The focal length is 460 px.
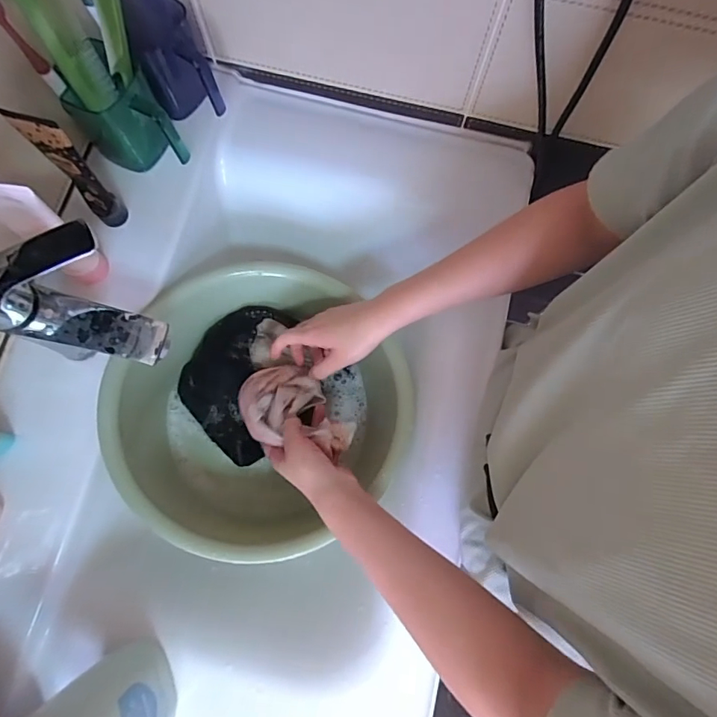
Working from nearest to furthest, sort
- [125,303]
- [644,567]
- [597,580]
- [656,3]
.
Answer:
[644,567]
[597,580]
[656,3]
[125,303]

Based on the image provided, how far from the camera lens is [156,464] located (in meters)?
0.554

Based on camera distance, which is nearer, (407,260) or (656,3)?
(656,3)

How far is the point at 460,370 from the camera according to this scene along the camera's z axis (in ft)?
1.663

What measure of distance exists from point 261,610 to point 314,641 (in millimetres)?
61

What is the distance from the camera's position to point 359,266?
616 millimetres

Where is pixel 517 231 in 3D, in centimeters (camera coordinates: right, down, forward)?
(14.1, -11.2, 40.7)

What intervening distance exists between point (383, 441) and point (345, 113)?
1.297 ft

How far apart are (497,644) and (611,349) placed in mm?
213

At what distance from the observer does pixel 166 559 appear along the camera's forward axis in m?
0.477

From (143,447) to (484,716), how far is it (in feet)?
1.492

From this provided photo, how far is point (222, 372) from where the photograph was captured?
0.527 meters

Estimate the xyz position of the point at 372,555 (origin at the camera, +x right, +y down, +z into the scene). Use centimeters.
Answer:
(1.1, 15.7, 36.7)

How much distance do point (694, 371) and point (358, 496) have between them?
28.0cm

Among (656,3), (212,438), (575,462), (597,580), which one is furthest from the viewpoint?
(212,438)

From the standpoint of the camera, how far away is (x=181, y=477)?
1.787 ft

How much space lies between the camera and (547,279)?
1.388 ft

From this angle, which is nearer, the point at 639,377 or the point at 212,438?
the point at 639,377

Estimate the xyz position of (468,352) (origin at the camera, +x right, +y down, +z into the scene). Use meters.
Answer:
(0.122, -0.007, 0.511)

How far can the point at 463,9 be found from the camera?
417mm

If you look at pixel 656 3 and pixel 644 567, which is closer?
pixel 644 567

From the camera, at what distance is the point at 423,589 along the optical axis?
350 millimetres

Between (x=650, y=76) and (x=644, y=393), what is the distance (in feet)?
1.197
